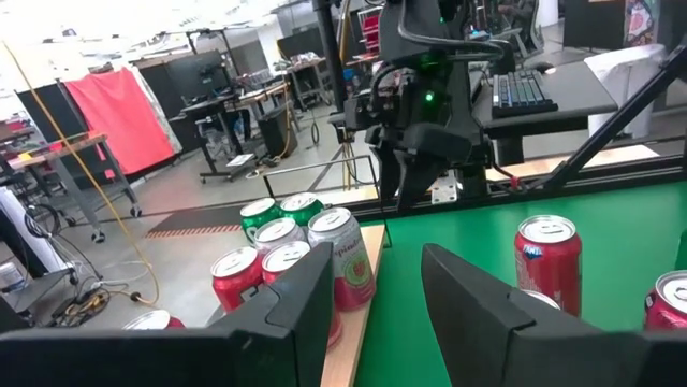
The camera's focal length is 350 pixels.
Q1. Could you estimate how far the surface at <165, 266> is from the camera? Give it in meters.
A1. 2.70

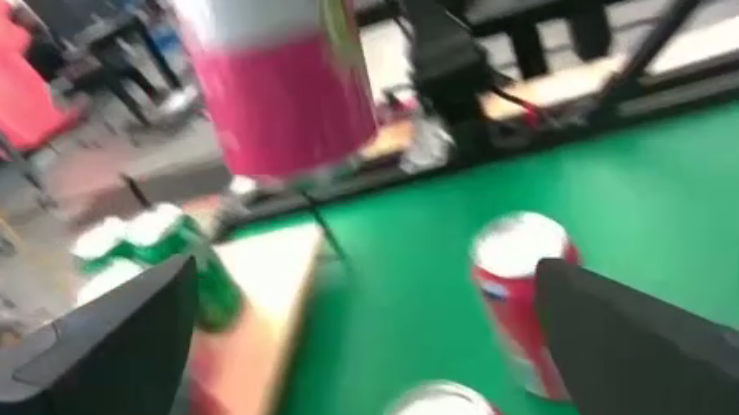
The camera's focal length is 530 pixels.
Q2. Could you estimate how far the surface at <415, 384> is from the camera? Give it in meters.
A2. 0.44

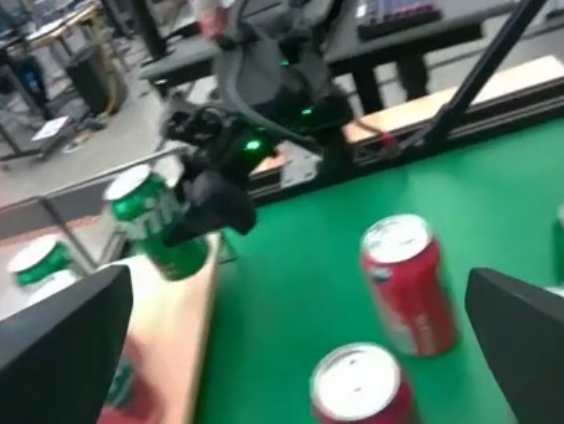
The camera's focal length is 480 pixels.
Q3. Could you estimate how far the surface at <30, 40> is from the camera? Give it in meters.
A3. 3.96

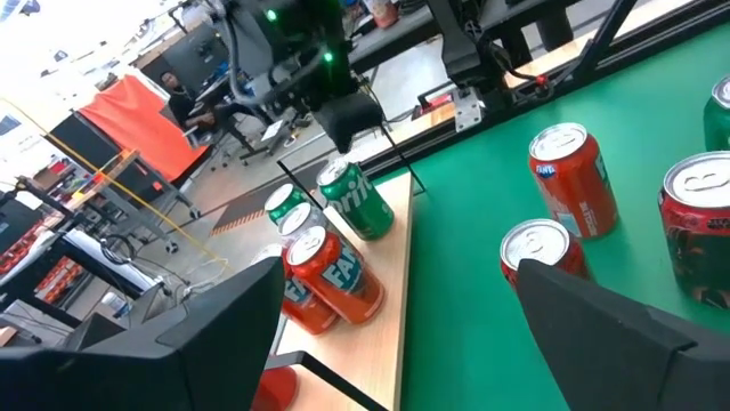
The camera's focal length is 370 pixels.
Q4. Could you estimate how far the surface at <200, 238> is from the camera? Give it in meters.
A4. 3.76

